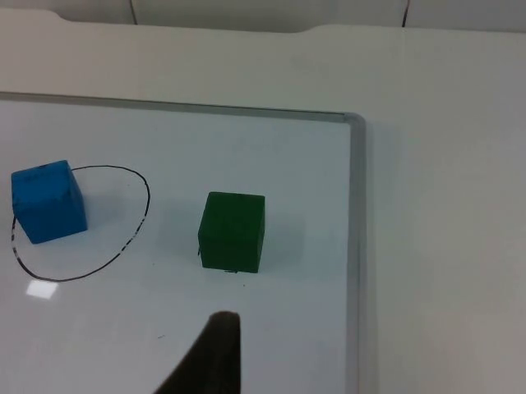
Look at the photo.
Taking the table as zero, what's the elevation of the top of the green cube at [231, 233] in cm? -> 5.3
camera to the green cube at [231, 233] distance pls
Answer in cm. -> 39.4
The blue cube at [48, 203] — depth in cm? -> 42.5
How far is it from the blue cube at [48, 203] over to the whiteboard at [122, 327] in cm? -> 12.5
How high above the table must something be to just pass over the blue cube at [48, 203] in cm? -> 5.2
